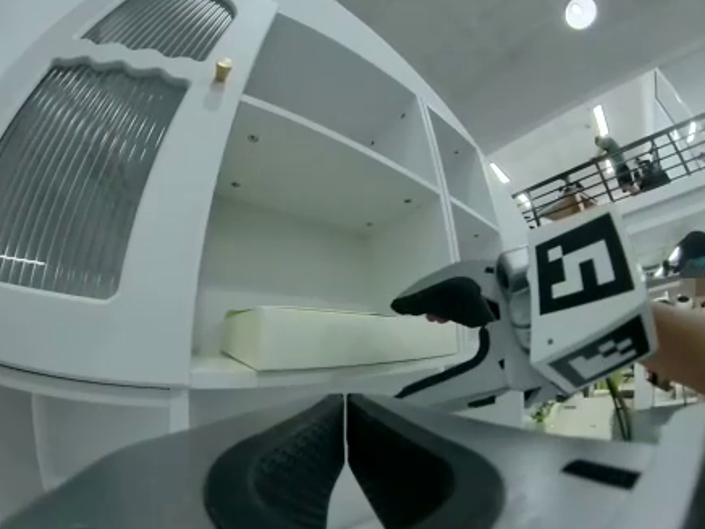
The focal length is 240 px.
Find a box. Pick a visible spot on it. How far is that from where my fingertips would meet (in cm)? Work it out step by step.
Where the fingertips would meet: at (356, 382), depth ≈ 11.0 cm
Box: at (320, 337), depth ≈ 23.2 cm
Forward = object depth - fingertip depth = 23.2 - 11.0 = 12.2 cm
Right of the fingertips ≈ -2.6 cm
Down from the fingertips ≈ 1.2 cm
Total distance = √(forward² + right² + down²) = √(12.2² + (-2.6)² + 1.2²) = 12.5 cm
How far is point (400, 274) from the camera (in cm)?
52.2
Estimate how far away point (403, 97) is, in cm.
54.9
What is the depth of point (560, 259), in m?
0.111
